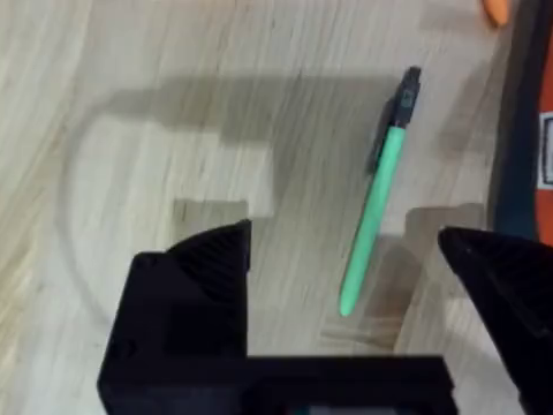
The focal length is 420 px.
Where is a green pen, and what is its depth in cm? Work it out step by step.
Position in the image: (375, 208)
Endpoints: (339, 313), (411, 67)
Apparent size = √((411 − 339)² + (313 − 67)²) = 256 px
True size ≈ 14.7 cm
Distance = focal length × true size ÷ apparent size = 420 × 14.7 ÷ 256 = 24.1 cm
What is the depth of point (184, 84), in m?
0.24
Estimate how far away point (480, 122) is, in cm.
24.0
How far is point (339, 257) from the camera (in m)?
0.25
